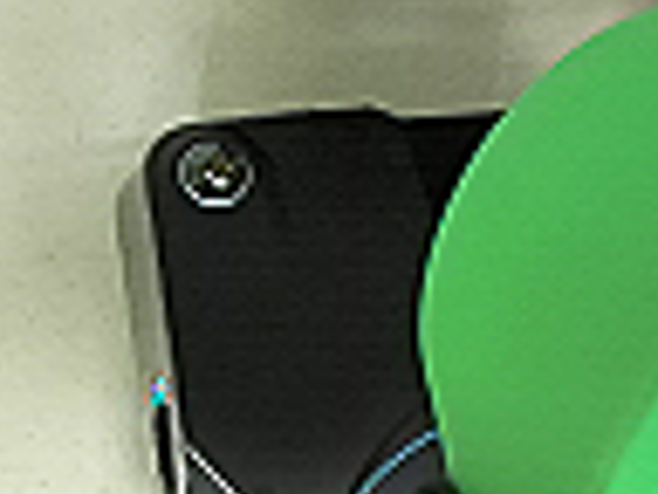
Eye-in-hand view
> In terms of distance from the camera, does point (3,209) exceed point (613,408)?
Yep
> In terms of distance from the camera, does point (202,325) exceed point (119,58)?
Nope
> In terms of distance from the camera, does point (305,442) exceed point (407,10)?
Nope
> what depth is point (270,209) at
Answer in centimeters.
Approx. 48 centimetres
> For the log: distance between point (613,408) and point (407,10) (centimeters)?
Approx. 92 centimetres
> How far off is point (119,58) from point (202,325) (centimeters)?
Approx. 51 centimetres
